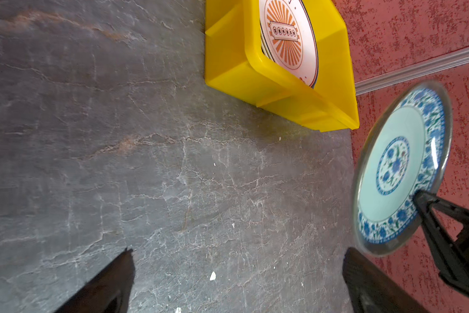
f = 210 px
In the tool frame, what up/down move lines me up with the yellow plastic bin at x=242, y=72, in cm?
4.1 cm up
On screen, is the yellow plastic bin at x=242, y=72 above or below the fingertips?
above
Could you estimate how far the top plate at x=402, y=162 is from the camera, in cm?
about 20.8 cm
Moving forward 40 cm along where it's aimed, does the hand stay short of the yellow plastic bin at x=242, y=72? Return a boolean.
false
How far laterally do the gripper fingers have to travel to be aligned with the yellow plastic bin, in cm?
0.4 cm to the right
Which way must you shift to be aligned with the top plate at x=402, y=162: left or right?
right
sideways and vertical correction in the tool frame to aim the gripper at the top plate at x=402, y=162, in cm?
16.0 cm to the right, then 2.5 cm down
